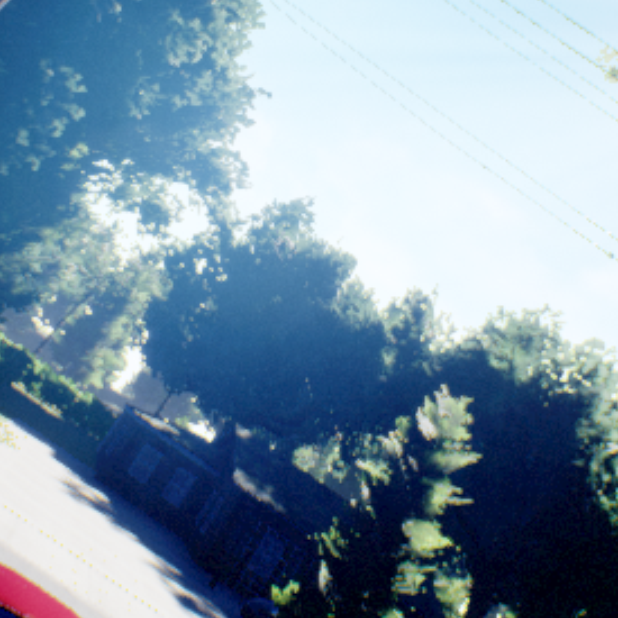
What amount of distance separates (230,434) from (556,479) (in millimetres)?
18643

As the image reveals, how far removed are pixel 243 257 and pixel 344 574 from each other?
39469 mm

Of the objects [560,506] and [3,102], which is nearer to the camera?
[3,102]

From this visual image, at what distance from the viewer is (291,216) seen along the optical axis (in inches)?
2328

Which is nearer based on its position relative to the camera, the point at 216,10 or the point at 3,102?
the point at 3,102

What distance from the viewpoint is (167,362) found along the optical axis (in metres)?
60.0

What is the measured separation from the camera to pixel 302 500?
117ft

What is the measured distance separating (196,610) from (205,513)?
1222cm

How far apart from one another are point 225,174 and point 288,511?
25475mm

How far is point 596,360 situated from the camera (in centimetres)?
4391

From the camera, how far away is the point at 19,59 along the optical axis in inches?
1366

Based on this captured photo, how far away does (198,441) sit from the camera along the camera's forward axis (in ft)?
133

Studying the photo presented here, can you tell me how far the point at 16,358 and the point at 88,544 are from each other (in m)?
27.2

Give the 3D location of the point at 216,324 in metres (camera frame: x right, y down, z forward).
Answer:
(-7.88, 0.86, 61.89)

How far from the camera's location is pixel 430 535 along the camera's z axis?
22.5 meters

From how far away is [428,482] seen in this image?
839 inches

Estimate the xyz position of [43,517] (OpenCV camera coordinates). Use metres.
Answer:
(-7.33, 5.48, 21.13)

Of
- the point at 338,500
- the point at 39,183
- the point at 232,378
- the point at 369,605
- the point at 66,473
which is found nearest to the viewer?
the point at 369,605

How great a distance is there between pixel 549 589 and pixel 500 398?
10.3 meters

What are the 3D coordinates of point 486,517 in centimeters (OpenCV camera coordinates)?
(947, 1071, 4237)

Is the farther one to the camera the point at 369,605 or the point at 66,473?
the point at 66,473

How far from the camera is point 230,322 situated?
60189 millimetres

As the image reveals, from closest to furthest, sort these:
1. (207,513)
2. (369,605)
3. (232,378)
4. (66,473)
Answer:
(369,605), (66,473), (207,513), (232,378)
